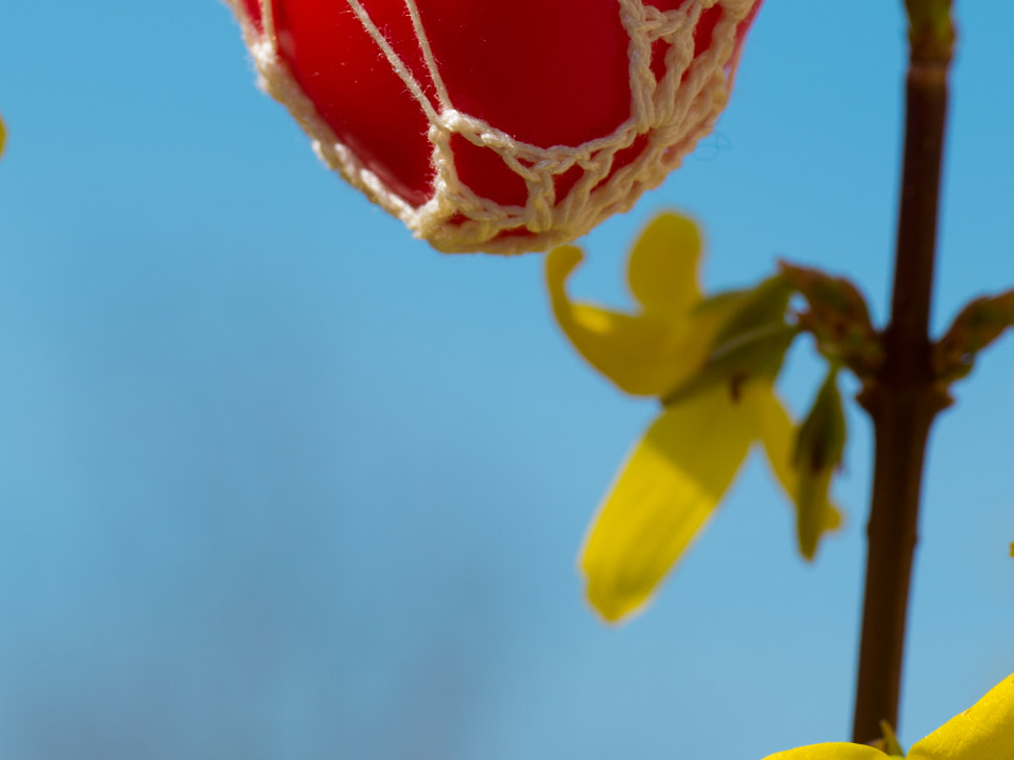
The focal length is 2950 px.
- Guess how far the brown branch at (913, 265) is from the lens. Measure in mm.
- 186 mm
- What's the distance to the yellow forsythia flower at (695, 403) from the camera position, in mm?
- 192 mm
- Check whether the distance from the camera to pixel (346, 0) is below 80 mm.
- no
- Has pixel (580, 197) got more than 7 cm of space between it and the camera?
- yes
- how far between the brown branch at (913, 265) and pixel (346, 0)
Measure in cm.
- 4.5 cm
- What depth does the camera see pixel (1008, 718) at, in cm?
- 14.8 cm
